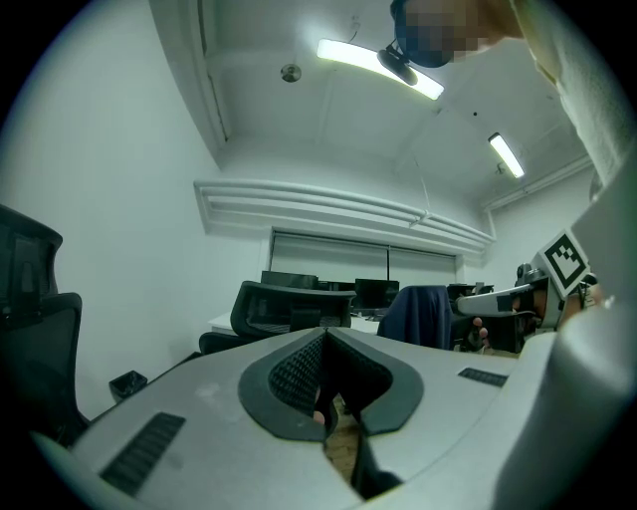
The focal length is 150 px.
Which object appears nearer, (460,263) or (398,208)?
(398,208)

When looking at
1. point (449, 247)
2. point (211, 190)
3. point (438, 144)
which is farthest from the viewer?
point (449, 247)

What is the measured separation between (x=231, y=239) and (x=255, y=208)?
49.4 cm

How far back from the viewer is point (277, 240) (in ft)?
6.642

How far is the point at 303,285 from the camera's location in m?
1.607

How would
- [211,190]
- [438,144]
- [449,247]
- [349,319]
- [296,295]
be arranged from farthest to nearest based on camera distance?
[449,247] → [438,144] → [211,190] → [349,319] → [296,295]

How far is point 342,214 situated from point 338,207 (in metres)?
0.211

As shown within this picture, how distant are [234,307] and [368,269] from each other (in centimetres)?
207.2

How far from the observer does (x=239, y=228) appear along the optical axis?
1.768 metres

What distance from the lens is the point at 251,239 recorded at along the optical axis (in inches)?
69.97

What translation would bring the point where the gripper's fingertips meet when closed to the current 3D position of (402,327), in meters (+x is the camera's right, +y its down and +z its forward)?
(0.421, 0.328, 0.577)

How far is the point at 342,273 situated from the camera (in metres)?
2.109

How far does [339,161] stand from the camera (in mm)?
2079

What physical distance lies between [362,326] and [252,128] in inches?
120.97

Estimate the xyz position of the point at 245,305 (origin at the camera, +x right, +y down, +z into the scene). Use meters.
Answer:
(-0.186, 0.125, 0.338)

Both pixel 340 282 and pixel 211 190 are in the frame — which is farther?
pixel 340 282

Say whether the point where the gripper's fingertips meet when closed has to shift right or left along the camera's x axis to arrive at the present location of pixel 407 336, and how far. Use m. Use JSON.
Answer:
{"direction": "right", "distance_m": 0.451}

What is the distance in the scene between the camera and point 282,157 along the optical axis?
191.9cm

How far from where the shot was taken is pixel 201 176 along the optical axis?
52.16 inches

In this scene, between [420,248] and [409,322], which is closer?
[409,322]

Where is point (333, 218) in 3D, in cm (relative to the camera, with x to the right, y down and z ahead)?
(17.3, -47.6, 194.3)

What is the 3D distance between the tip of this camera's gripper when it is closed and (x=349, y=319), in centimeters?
37.3

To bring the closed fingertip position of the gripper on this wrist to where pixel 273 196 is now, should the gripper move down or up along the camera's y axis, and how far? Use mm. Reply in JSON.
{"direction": "up", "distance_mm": 693}

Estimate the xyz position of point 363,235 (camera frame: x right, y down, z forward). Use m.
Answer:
(0.602, -0.268, 2.047)

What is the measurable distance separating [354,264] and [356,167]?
1499 mm

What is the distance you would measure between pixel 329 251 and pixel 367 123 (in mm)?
1972

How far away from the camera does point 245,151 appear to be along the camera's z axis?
6.016 ft
